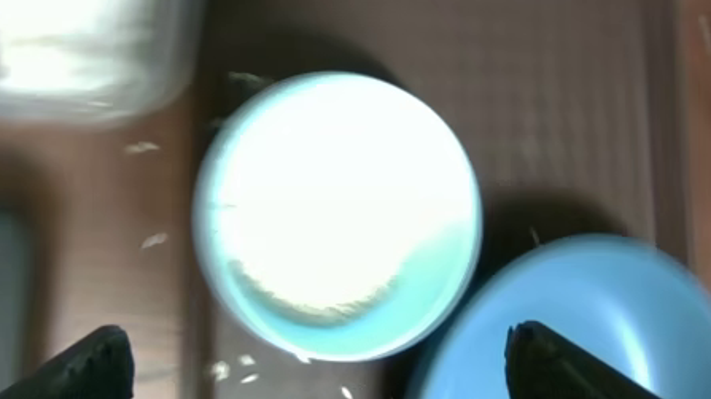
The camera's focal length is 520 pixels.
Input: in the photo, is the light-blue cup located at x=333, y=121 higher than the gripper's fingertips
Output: yes
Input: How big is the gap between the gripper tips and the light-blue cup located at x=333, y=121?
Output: 16.2 cm
